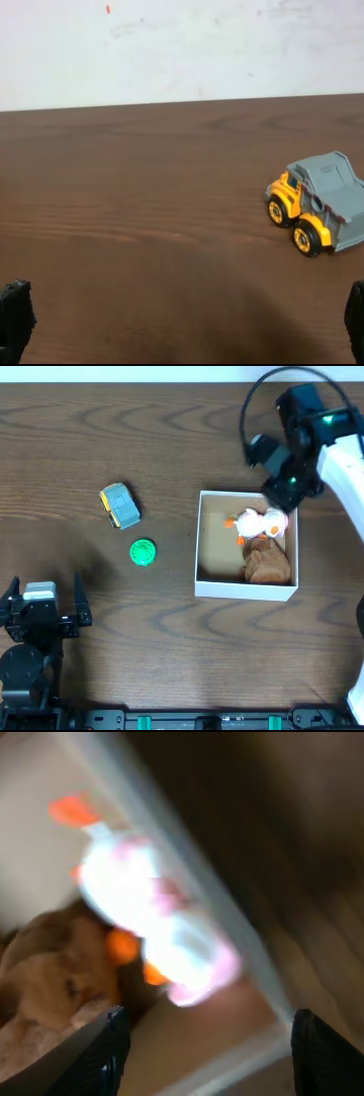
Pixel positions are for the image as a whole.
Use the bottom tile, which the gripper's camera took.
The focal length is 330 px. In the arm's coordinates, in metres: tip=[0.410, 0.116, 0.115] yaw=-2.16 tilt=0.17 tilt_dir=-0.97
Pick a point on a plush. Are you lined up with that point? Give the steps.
Plush: pixel (28, 984)
Spot straight below the gripper: (195, 915)
Offset right in the image ≈ -0.082 m
Offset up in the image ≈ -0.016 m
Image right, in the arm's axes = (cos(yaw), sin(yaw)) = (cos(-2.16), sin(-2.16)) = (-0.556, -0.831)
Image up, in the arm's axes = (-sin(yaw), cos(yaw)) = (0.831, -0.556)
Move = offset right × image right + offset up × image up = -0.082 × (-0.556, -0.831) + (-0.016) × (0.831, -0.556) = (0.032, 0.077) m
Goal = tip + move = (0.410, 0.116) + (0.032, 0.077) = (0.442, 0.193) m
Length of the move = √(0.032² + 0.077²) = 0.083 m
Lined up (within 0.02 m)? 0.083 ≥ 0.02, so no
